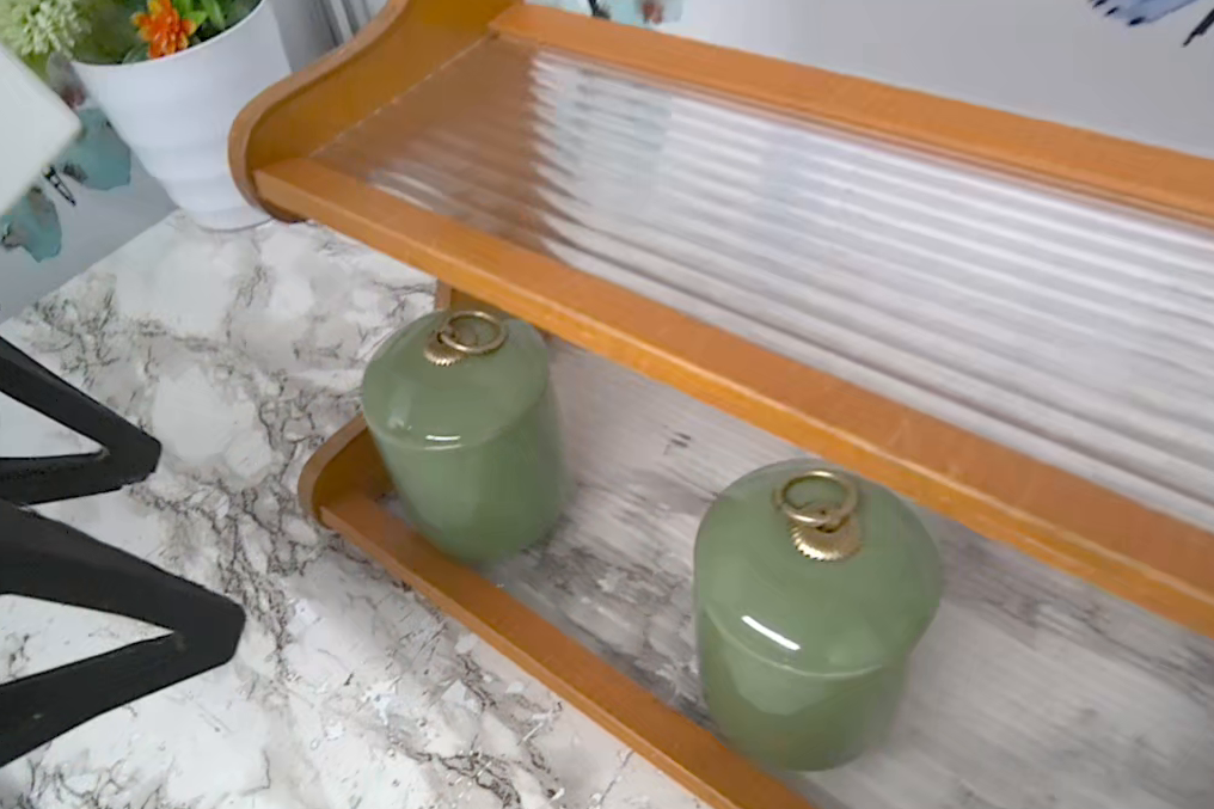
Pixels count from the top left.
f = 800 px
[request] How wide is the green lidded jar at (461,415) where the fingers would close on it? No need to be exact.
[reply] 69 mm.
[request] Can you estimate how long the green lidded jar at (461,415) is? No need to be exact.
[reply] 98 mm.
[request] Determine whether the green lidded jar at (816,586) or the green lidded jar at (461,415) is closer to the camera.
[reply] The green lidded jar at (816,586).
